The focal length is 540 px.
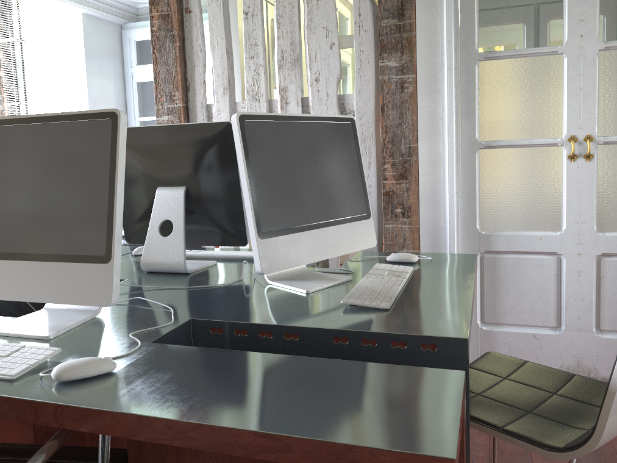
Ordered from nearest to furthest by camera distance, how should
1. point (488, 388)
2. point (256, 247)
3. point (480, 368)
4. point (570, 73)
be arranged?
point (256, 247) → point (488, 388) → point (480, 368) → point (570, 73)

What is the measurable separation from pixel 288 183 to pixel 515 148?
1494 millimetres

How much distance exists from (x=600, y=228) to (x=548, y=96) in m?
0.64

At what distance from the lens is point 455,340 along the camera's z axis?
109 centimetres

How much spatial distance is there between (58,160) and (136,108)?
5983 mm

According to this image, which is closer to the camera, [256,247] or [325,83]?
[256,247]

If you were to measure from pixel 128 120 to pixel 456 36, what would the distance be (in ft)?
17.4

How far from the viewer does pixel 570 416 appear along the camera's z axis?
1.32m

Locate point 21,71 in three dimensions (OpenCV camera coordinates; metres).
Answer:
(-1.84, -1.03, 3.41)

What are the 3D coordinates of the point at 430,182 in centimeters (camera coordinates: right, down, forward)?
(59, -24, 260)

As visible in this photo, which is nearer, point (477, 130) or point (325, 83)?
point (477, 130)

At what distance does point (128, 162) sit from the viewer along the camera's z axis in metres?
1.82

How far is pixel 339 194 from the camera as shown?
160 centimetres

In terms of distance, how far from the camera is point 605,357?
251 cm

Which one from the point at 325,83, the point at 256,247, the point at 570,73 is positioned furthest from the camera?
the point at 325,83

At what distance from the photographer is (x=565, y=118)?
2415 mm

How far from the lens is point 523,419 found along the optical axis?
131 cm

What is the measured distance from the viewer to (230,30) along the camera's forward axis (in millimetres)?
2863

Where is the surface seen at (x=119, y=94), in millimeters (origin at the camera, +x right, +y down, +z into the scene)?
(-2370, -1716, 6676)

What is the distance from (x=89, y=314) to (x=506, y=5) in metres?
2.20

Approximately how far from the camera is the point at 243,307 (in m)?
1.35

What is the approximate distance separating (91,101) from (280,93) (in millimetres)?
4221

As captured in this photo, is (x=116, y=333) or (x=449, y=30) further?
(x=449, y=30)
